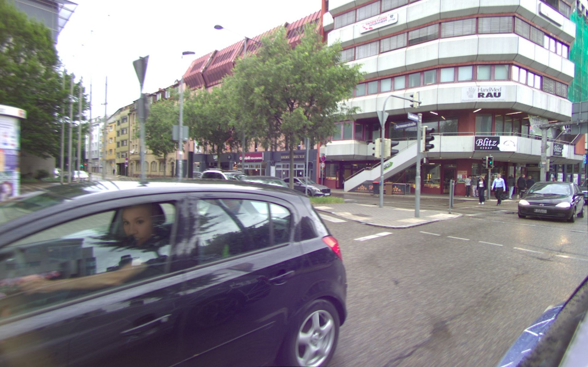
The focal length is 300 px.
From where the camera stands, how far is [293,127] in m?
14.7

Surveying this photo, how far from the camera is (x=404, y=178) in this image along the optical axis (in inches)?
1125

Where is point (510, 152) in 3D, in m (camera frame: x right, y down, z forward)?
(16.48, -1.98, 22.72)

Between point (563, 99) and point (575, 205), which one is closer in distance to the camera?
point (575, 205)

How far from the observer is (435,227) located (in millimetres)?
8824

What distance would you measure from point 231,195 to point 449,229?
8136 mm

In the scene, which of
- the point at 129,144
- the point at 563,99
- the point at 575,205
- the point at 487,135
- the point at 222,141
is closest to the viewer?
the point at 575,205

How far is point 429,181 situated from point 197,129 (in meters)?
21.3

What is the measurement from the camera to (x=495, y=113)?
80.4ft

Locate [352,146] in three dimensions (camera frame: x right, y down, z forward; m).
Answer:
(5.85, -3.09, 28.70)

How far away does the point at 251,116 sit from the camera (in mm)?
17573

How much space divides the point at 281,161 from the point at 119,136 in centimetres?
5178

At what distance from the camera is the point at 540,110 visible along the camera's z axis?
974 inches

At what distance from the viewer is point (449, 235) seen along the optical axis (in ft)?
25.5

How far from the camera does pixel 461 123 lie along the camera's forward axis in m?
25.3

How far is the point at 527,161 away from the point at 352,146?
55.2 feet

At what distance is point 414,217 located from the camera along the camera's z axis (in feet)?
33.8

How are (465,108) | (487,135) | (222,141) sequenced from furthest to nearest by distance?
(465,108), (487,135), (222,141)

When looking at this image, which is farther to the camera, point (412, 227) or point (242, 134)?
point (242, 134)

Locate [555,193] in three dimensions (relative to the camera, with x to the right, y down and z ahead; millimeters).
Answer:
(9557, 482, 10945)

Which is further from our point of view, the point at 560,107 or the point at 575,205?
the point at 560,107

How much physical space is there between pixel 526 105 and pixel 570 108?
22.8ft

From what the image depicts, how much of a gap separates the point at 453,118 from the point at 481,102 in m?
3.07
